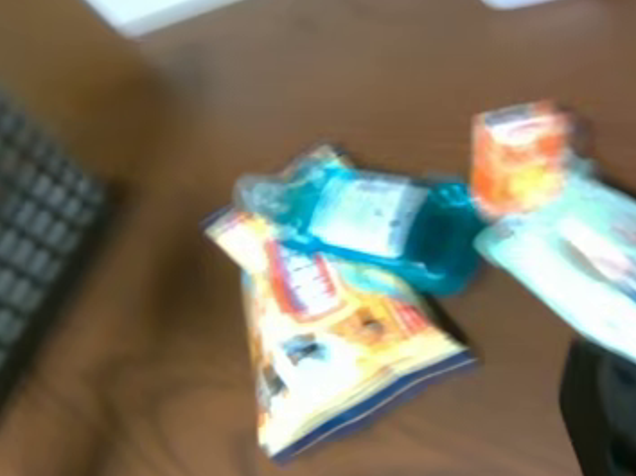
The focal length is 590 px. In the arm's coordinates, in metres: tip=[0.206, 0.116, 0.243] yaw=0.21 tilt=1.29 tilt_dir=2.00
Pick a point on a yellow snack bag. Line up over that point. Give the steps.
Yellow snack bag: pixel (349, 345)
Going straight down, the gripper lands: below the image
Offset right in the image ≈ -0.090 m
Offset up in the image ≈ 0.144 m
Image right, in the arm's axes = (cos(yaw), sin(yaw)) = (cos(0.21), sin(0.21)) = (0.978, 0.208)
Image up, in the arm's axes = (-sin(yaw), cos(yaw)) = (-0.208, 0.978)
Move = offset right · image right + offset up · image up = -0.090 · (0.978, 0.208) + 0.144 · (-0.208, 0.978) = (-0.118, 0.122) m
Target = tip + move = (0.206, 0.116) + (-0.118, 0.122) = (0.088, 0.238) m
Distance to move = √((-0.118)² + 0.122²) = 0.170 m
Already lined up (within 0.02 m)? 0.170 ≥ 0.02, so no
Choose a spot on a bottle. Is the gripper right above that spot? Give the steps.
Bottle: pixel (396, 223)
Going straight down, the gripper lands: below the image
Offset right in the image ≈ -0.041 m
Offset up in the image ≈ 0.210 m
Image right, in the arm's axes = (cos(yaw), sin(yaw)) = (cos(0.21), sin(0.21)) = (0.978, 0.208)
Image up, in the arm's axes = (-sin(yaw), cos(yaw)) = (-0.208, 0.978)
Move = offset right · image right + offset up · image up = -0.041 · (0.978, 0.208) + 0.210 · (-0.208, 0.978) = (-0.084, 0.197) m
Target = tip + move = (0.206, 0.116) + (-0.084, 0.197) = (0.122, 0.313) m
Distance to move = √((-0.084)² + 0.197²) = 0.214 m
Lined up (within 0.02 m)? 0.214 ≥ 0.02, so no
